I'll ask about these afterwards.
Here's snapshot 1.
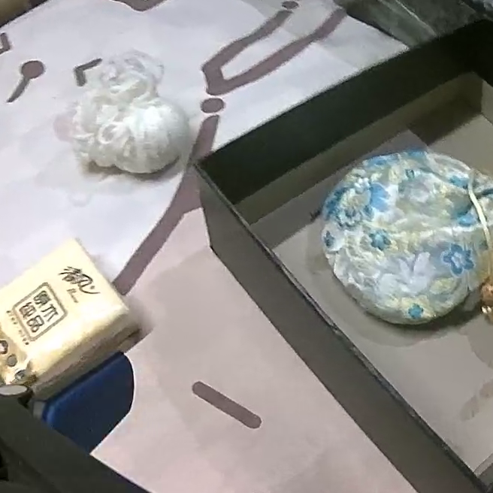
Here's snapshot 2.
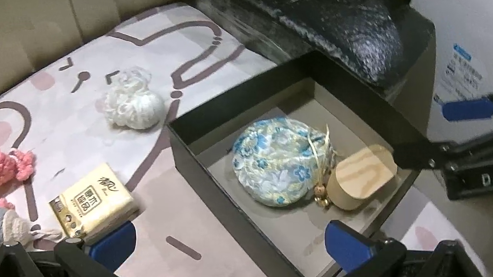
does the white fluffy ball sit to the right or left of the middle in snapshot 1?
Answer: left
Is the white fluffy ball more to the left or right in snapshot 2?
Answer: left
